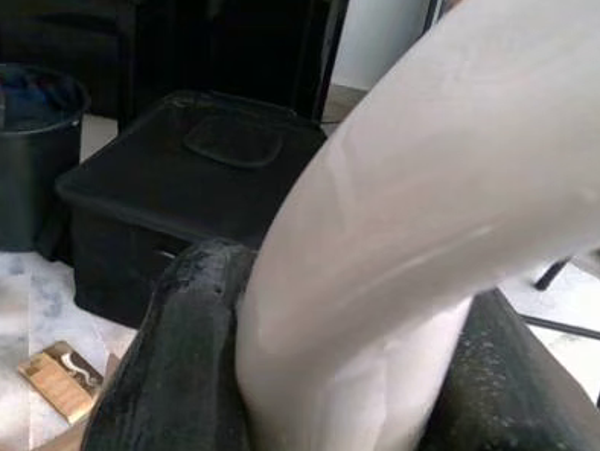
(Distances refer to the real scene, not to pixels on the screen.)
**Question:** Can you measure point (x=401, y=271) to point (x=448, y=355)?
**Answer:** 0.013 meters

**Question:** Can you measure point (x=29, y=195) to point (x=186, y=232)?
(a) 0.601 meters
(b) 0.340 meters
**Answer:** b

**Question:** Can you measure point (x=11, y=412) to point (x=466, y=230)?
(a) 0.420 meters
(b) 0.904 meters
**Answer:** b

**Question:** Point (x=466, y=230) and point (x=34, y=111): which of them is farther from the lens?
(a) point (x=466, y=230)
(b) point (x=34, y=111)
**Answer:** b

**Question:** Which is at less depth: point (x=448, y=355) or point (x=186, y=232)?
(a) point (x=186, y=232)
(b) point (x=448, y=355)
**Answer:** b

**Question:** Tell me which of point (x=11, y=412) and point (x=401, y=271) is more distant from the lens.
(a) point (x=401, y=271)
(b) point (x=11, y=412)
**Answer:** b

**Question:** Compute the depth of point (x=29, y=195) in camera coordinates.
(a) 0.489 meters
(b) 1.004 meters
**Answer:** b

